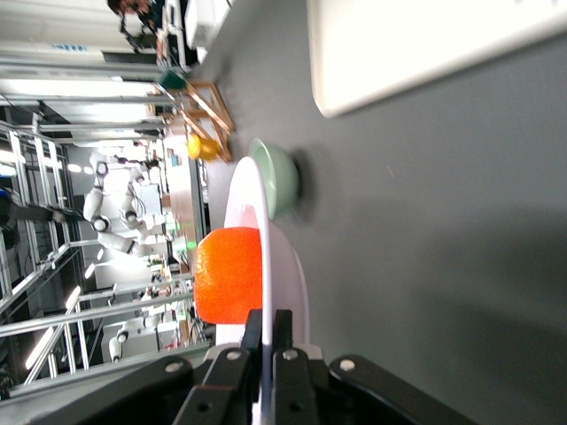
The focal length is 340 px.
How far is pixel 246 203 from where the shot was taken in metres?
0.25

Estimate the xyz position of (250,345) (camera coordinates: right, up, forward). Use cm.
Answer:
(-1.4, -5.1, 13.1)

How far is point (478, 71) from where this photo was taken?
24.6cm

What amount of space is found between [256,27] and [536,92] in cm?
58.9

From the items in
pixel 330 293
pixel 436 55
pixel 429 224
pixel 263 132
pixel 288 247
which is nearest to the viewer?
pixel 288 247

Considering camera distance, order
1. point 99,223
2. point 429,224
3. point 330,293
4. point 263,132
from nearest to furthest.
point 429,224 < point 330,293 < point 263,132 < point 99,223

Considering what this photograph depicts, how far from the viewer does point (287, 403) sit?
89 millimetres

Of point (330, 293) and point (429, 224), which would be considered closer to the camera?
point (429, 224)

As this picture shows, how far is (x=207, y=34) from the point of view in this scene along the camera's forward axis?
3.578ft

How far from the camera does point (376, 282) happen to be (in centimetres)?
38.9

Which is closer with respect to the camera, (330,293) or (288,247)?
(288,247)

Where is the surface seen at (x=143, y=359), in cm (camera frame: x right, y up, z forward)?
(-60.0, -61.0, 142.6)

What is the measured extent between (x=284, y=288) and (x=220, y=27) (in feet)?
3.18

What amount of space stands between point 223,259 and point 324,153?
29.8 cm

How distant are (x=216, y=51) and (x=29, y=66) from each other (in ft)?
2.23

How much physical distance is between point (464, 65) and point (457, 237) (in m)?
0.13

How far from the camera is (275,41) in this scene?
1.939 feet

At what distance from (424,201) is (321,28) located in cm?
27.2

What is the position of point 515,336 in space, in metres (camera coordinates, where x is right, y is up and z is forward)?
(0.162, -0.087, 0.241)

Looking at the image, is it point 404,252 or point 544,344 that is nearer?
point 544,344

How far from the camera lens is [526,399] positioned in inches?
9.35

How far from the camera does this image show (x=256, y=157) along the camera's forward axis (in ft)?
1.97

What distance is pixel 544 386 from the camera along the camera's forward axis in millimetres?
226
